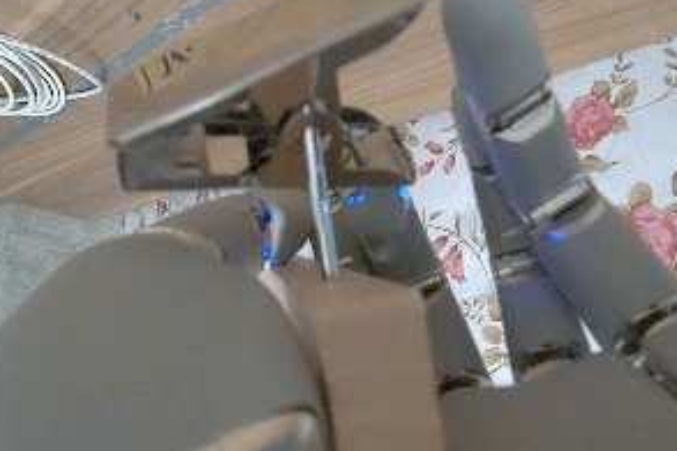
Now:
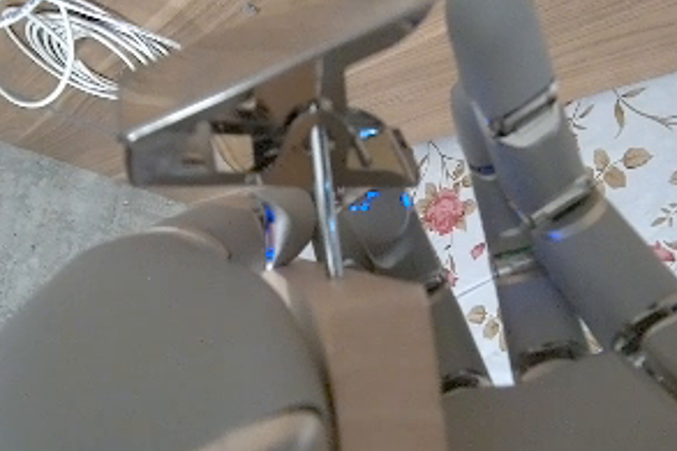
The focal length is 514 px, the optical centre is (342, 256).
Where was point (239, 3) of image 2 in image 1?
[116, 8]
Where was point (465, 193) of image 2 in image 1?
hidden
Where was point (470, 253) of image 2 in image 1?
hidden
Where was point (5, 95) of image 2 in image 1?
out of view
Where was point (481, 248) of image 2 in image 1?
hidden
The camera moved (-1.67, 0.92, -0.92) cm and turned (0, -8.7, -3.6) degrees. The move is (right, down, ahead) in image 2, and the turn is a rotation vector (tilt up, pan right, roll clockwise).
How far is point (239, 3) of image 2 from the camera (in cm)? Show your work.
Match in image 1: (116, 8)
Lens distortion: small, but non-square pixels can throw off triangulation
Depth ≈ 45.7 cm
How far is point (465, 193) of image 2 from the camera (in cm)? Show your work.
Match in image 1: hidden, so can't triangulate
Depth ≈ 62.8 cm
